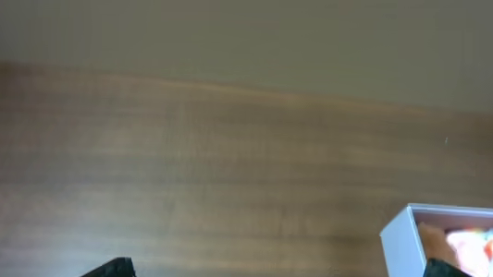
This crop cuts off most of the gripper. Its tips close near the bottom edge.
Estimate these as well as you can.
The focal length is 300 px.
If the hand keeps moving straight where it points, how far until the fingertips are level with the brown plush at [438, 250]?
That'd be 216 millimeters.
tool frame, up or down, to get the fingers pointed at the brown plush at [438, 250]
Go down.
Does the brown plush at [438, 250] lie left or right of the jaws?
I'd say right.
